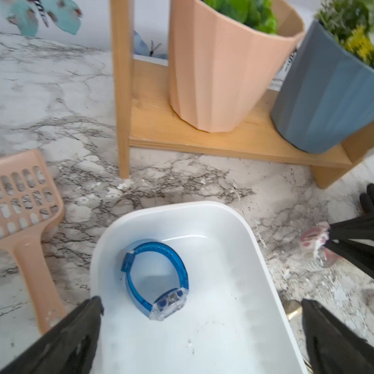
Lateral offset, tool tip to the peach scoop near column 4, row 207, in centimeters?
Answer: 22 centimeters to the left
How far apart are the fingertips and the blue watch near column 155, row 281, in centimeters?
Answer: about 16 centimeters
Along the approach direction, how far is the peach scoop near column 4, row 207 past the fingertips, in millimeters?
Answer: about 140 millimeters
